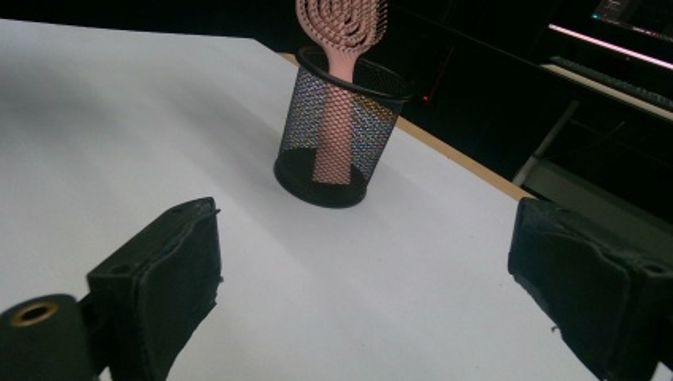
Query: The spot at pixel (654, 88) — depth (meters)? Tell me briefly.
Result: Depth: 1.225 m.
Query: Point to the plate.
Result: The camera can't see the plate from here.
